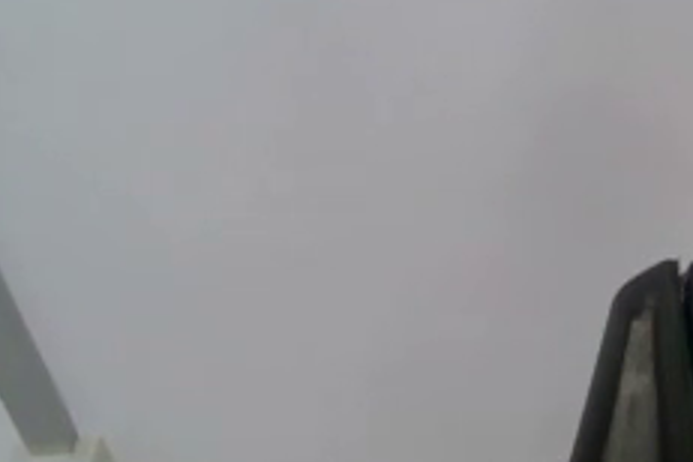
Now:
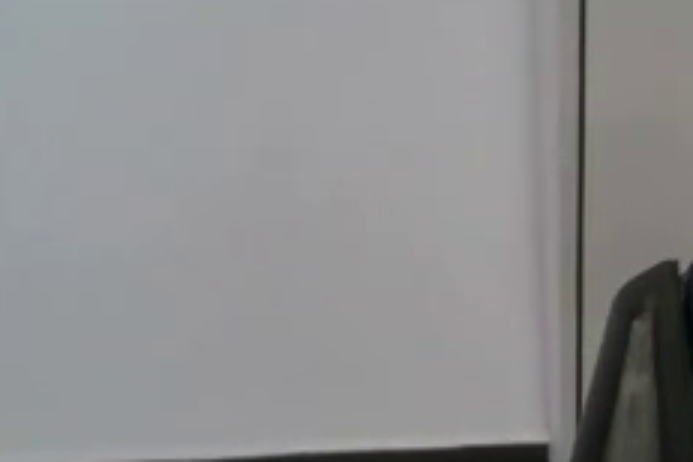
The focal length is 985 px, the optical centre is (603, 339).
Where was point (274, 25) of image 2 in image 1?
[515, 235]
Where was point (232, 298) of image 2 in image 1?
[432, 458]
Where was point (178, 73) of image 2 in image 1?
[417, 275]
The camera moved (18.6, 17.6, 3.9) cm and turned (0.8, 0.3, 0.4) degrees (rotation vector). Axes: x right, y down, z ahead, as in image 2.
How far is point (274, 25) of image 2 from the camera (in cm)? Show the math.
In image 1: (515, 235)
Lens distortion: small
Corrected for the turn = (515, 235) rotated by (-0.8, -0.3, -0.4) degrees = (509, 249)
Shift in x = 509 − 274 = 235 px
Pixels from centre = 509 − 603 = -94 px
Depth = (focal length × move right − pixels from centre × move ahead) ÷ shift = (985 × 18.6 − (-94) × 3.9) ÷ 235 = (18321 − (-366.6)) ÷ 235 = 18687.6 ÷ 235 = 79.5 cm
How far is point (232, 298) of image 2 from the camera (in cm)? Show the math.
In image 1: (432, 458)
Lens distortion: small
Corrected for the turn = (432, 458) rotated by (-0.8, -0.3, -0.4) degrees = (427, 473)
Shift in x = 427 − 232 = 195 px
Pixels from centre = 427 − 603 = -176 px
Depth = (focal length × move right − pixels from centre × move ahead) ÷ shift = (985 × 18.6 − (-176) × 3.9) ÷ 195 = (18321 − (-686.4)) ÷ 195 = 19007.4 ÷ 195 = 97.5 cm
